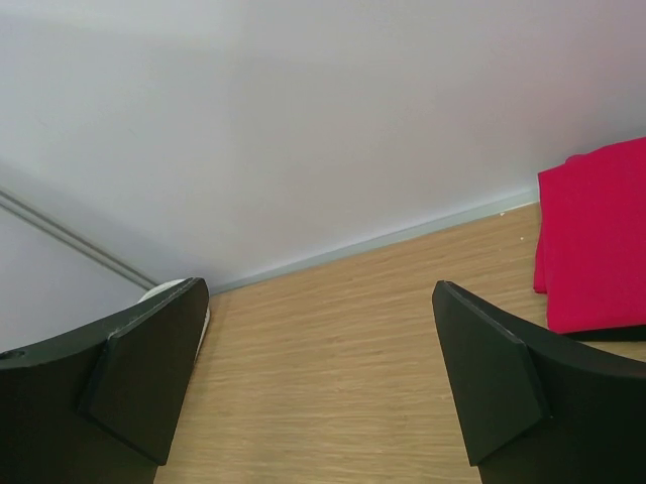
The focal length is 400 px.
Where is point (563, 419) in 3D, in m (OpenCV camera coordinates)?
(0.042, 0.031, 0.069)

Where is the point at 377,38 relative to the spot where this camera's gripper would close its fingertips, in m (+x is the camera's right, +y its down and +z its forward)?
(0.062, -0.248, 0.295)

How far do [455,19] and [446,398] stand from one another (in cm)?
43.1

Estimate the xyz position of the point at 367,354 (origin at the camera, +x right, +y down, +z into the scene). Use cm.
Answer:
(6.4, 16.6, 58.0)

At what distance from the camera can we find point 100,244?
898 millimetres

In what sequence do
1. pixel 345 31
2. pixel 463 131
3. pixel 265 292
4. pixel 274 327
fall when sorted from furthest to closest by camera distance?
pixel 265 292
pixel 274 327
pixel 463 131
pixel 345 31

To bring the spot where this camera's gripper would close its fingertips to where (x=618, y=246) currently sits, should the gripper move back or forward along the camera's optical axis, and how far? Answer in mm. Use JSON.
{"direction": "forward", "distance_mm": 236}

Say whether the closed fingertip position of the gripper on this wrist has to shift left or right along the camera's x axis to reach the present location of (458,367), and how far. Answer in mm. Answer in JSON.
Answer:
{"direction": "right", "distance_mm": 44}

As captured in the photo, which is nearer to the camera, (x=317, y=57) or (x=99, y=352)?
(x=99, y=352)

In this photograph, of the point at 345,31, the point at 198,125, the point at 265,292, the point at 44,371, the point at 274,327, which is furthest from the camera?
the point at 265,292

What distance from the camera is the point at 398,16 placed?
0.42m

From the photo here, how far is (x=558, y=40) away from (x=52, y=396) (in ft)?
1.70

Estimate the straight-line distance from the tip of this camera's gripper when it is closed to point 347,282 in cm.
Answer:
54.6

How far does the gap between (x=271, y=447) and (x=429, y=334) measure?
29.2cm

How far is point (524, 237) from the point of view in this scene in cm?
53.6

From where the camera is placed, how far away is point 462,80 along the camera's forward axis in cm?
46.7

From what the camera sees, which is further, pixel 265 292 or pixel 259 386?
pixel 265 292

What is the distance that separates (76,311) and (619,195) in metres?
0.98

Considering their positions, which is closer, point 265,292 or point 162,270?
point 265,292

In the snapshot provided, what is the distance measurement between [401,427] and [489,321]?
0.45 m

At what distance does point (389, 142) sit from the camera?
1.824 ft

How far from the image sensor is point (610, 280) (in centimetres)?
37.4

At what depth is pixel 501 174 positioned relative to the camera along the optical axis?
1.874ft

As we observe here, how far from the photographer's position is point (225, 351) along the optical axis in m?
0.79

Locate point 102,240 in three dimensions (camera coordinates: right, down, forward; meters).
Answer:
(-0.501, -0.002, 0.884)

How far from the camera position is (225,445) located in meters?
0.64
